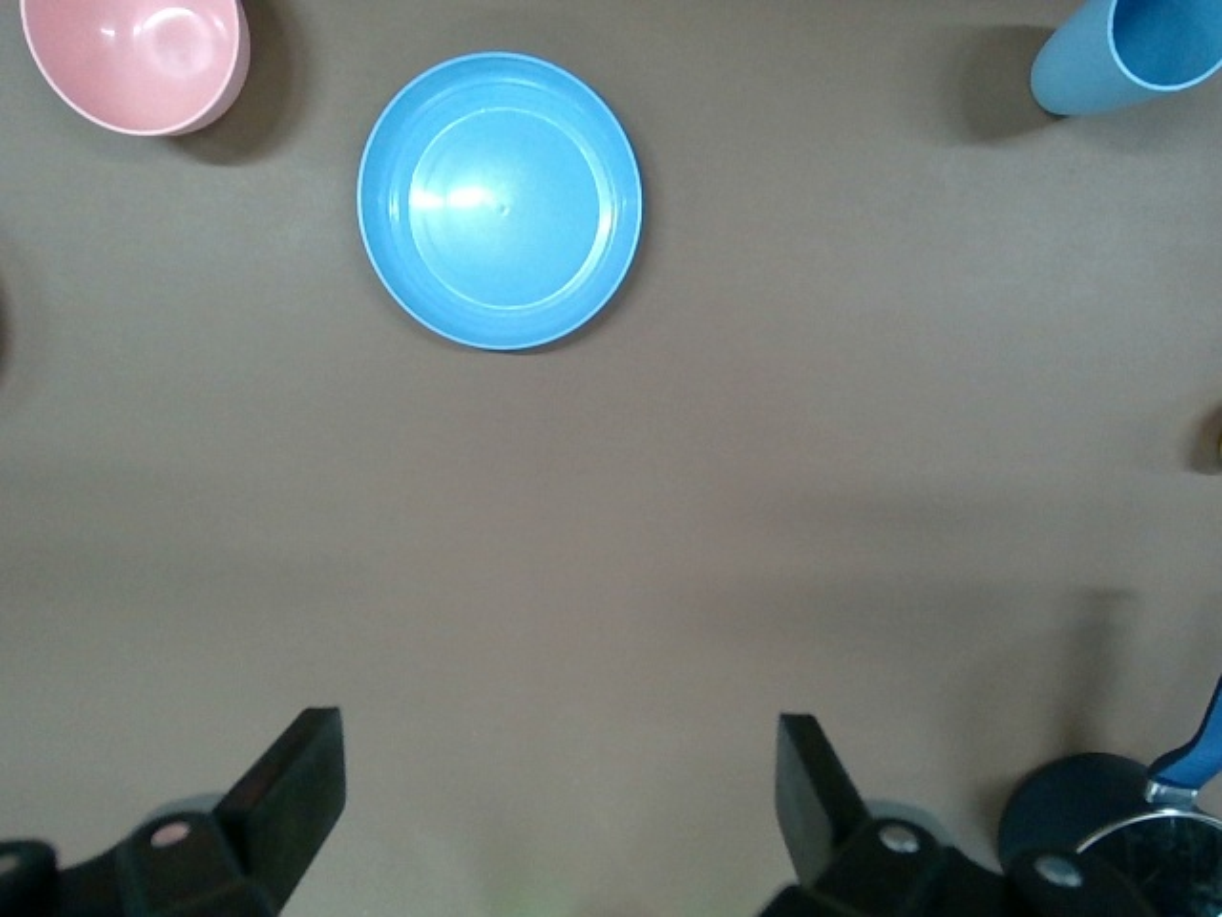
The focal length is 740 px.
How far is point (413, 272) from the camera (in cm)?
53.5
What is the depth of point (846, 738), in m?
0.62
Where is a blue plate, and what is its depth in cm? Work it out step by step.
Location: (499, 186)
Edges: (395, 96), (603, 304)
Size in the image = sqrt((603 - 395)^2 + (304 - 96)^2) = 294 px
Actual size ≈ 20.0 cm
Distance from the camera = focal length * actual size / size in the image = 740 * 20.0 / 294 = 50.3 cm
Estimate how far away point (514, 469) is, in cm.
57.6
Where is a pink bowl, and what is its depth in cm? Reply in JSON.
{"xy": [149, 67], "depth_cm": 50.9}
